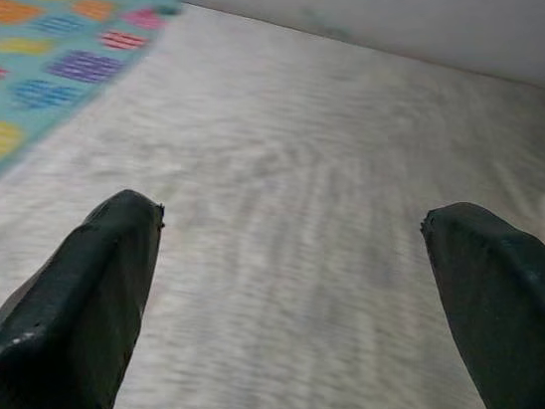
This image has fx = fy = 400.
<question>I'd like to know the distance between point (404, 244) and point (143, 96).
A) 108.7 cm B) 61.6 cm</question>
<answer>B) 61.6 cm</answer>
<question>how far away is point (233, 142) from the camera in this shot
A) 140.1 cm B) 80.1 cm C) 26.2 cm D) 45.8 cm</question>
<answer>B) 80.1 cm</answer>
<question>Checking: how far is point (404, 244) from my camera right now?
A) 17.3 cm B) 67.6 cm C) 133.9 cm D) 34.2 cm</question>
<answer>B) 67.6 cm</answer>
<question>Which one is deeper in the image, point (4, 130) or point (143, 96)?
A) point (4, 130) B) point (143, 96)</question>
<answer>B) point (143, 96)</answer>
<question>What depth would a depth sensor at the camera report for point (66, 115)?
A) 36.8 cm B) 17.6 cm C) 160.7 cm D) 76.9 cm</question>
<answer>D) 76.9 cm</answer>
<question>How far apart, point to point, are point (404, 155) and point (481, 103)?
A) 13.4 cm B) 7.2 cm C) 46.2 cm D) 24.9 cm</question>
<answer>C) 46.2 cm</answer>
